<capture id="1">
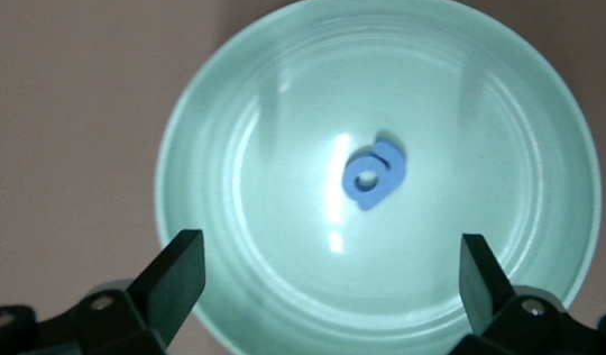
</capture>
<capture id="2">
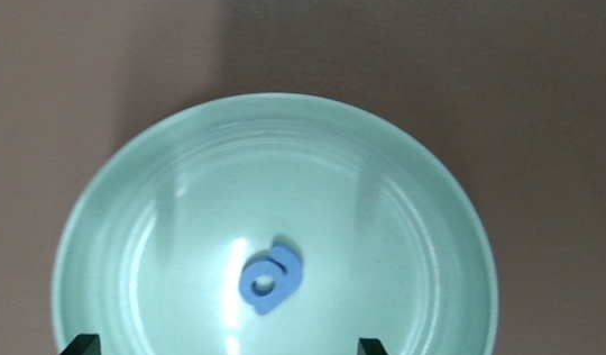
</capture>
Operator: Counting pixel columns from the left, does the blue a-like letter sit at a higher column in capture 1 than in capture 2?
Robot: yes
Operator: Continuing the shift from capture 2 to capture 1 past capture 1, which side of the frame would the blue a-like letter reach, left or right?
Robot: right
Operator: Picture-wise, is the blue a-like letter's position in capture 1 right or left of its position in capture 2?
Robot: right
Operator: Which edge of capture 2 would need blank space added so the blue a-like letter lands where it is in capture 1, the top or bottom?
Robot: bottom
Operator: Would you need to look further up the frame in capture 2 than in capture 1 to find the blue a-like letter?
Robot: no
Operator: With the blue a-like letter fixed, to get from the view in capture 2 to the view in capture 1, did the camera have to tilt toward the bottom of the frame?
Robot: yes
